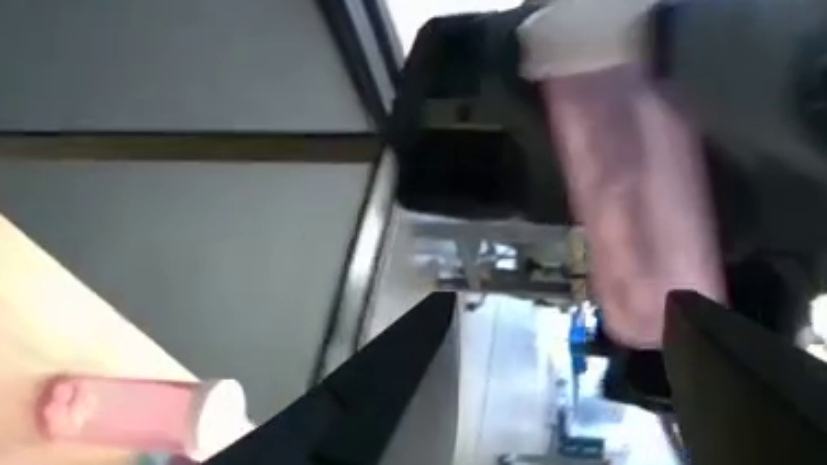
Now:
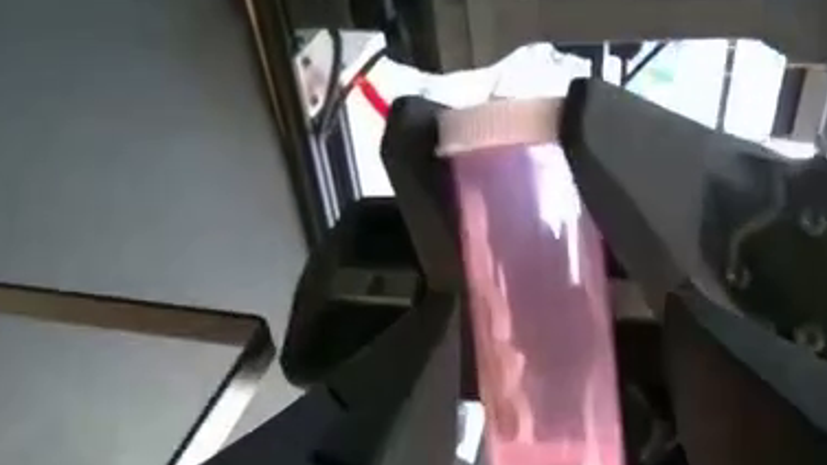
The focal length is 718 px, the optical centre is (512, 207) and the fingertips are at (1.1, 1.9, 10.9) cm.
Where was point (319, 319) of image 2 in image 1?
[418, 145]
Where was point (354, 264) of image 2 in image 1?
[439, 95]
